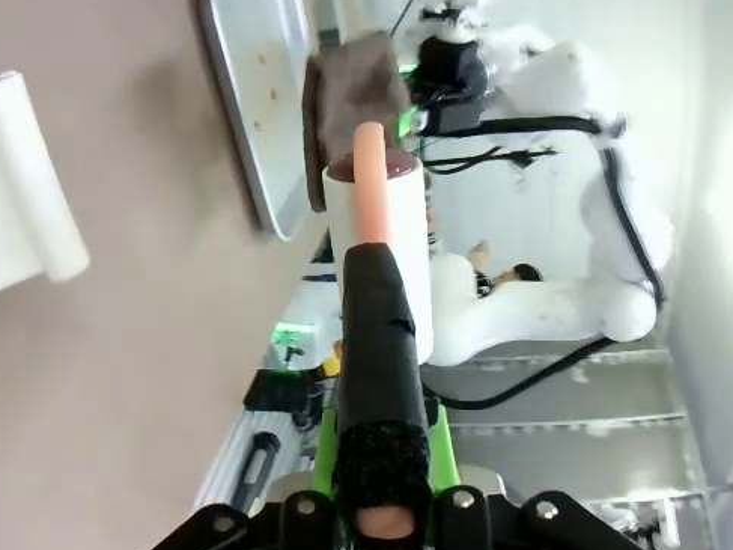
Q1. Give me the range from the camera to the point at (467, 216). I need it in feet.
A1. 12.9 ft

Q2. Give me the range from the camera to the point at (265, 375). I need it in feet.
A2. 3.1 ft

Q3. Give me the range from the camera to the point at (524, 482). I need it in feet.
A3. 10.1 ft

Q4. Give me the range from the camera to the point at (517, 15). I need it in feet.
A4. 10.2 ft

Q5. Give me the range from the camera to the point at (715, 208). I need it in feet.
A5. 9.6 ft

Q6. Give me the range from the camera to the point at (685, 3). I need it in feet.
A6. 9.2 ft

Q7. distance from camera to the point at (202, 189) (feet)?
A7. 1.8 ft

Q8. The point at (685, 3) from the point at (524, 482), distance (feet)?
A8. 10.5 ft

